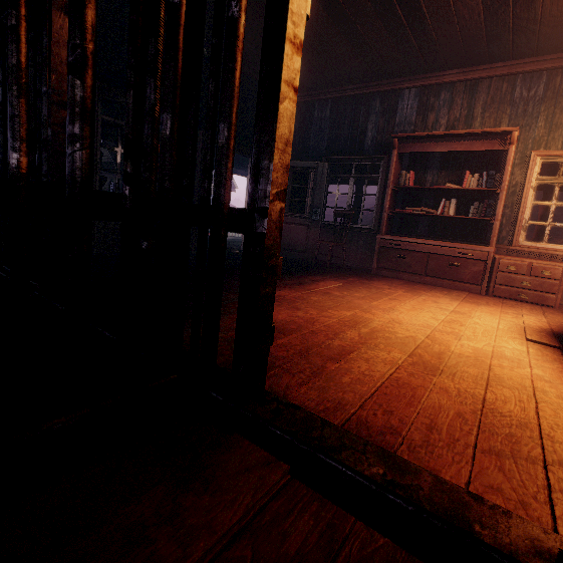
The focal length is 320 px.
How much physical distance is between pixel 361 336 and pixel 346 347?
32 centimetres

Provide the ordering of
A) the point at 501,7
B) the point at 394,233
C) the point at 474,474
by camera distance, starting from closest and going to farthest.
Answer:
1. the point at 474,474
2. the point at 501,7
3. the point at 394,233

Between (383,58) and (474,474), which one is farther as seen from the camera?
(383,58)

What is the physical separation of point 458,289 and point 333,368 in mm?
4651

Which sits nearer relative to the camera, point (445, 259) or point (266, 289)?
point (266, 289)

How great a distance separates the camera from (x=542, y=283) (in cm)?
484

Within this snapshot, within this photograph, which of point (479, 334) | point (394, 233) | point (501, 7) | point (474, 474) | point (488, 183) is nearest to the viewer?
point (474, 474)

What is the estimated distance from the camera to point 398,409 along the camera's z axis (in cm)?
157

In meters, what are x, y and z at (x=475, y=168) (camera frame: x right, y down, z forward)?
(3.58, -2.09, 5.76)

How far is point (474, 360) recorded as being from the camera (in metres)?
2.31

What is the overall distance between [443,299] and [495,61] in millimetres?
4348

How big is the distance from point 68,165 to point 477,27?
19.7 feet

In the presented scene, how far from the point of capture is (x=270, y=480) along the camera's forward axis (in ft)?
3.46

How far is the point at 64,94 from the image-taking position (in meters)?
2.26

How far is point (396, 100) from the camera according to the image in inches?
254

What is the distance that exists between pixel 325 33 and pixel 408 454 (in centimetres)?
612

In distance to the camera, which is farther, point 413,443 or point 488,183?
point 488,183

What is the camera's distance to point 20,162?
941 millimetres

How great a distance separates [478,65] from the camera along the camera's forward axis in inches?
216

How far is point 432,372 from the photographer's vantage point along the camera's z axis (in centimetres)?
203

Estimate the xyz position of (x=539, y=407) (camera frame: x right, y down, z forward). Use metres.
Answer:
(1.40, 0.68, 1.73)

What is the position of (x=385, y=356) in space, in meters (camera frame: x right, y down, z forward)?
(0.70, 0.50, 2.14)

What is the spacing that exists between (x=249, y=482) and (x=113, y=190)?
36.3 m
